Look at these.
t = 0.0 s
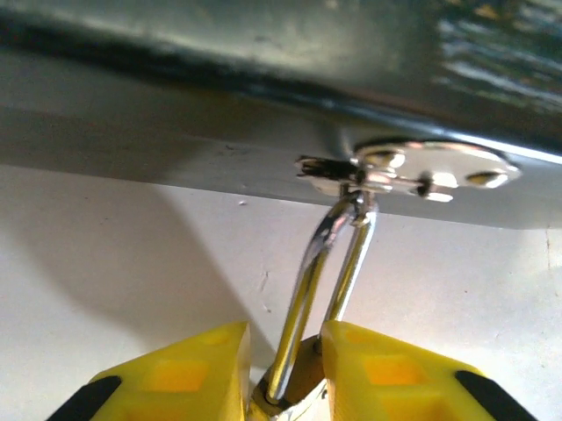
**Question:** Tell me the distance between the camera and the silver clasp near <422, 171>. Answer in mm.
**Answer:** 65

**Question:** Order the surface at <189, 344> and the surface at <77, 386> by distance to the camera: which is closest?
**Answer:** surface at <189, 344>

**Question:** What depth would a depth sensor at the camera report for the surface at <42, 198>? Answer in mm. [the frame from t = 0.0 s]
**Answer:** 98

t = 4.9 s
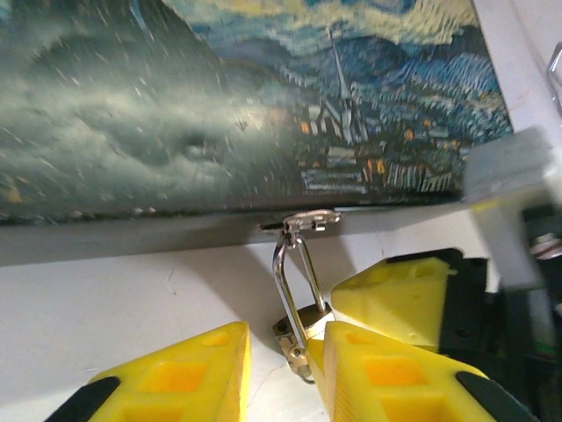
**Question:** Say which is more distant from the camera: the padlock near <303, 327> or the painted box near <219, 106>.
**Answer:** padlock

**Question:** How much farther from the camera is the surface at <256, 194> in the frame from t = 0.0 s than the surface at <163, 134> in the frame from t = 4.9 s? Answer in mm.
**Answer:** 23

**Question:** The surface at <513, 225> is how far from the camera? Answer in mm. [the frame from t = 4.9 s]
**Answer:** 95

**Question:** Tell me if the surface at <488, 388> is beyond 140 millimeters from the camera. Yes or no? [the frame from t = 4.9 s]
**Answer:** No

